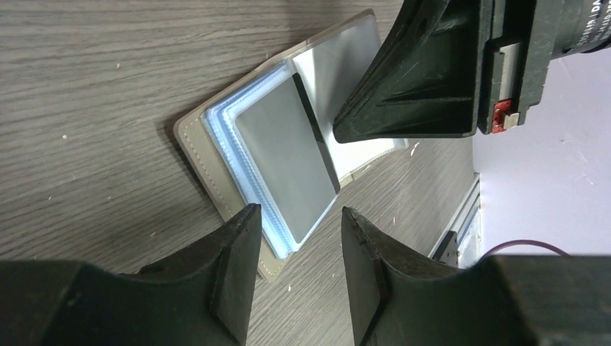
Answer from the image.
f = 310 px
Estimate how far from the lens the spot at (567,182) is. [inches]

~21.4in

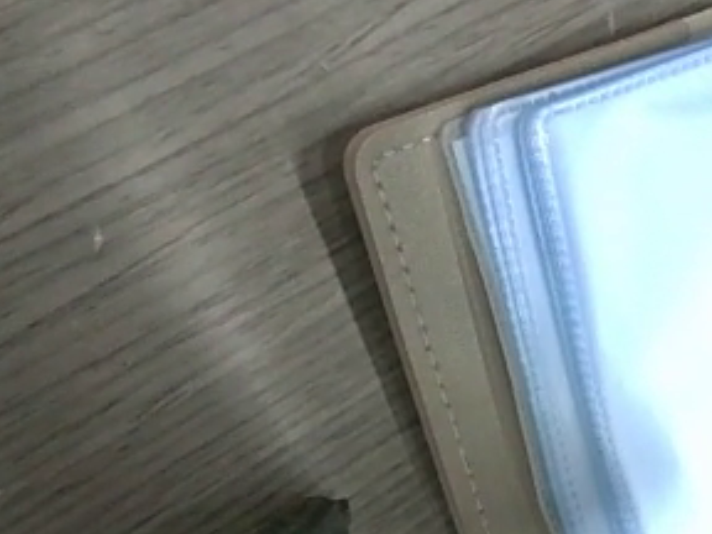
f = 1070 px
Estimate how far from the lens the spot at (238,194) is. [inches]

~5.7in

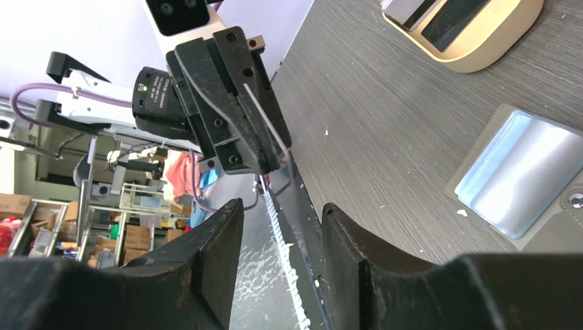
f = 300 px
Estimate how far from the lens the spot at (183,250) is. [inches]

~3.2in

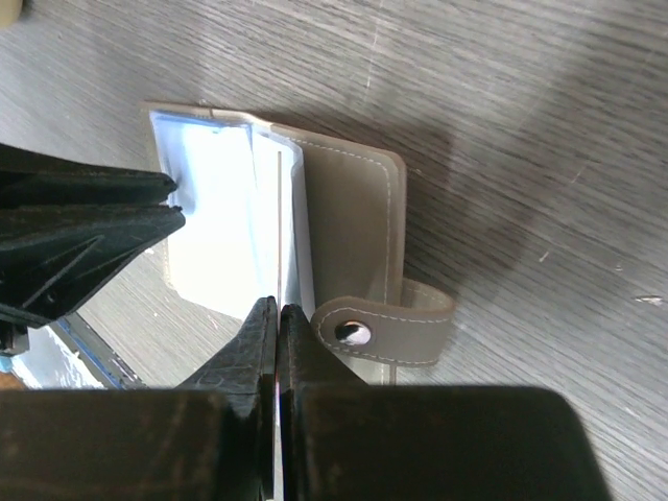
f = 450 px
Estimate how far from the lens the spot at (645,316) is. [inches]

~4.8in

